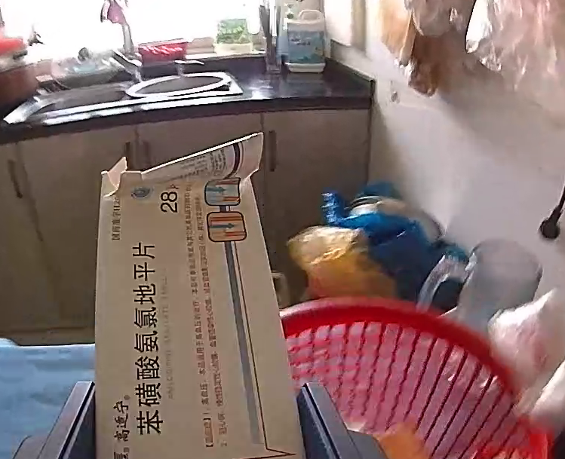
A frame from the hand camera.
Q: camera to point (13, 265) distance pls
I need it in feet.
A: That's 4.5 feet.
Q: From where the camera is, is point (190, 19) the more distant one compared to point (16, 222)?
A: yes
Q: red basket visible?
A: yes
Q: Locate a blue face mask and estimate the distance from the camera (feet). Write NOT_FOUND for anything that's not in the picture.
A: NOT_FOUND
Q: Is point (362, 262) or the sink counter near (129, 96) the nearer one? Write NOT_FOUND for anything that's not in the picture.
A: Pretty sure it's point (362, 262).
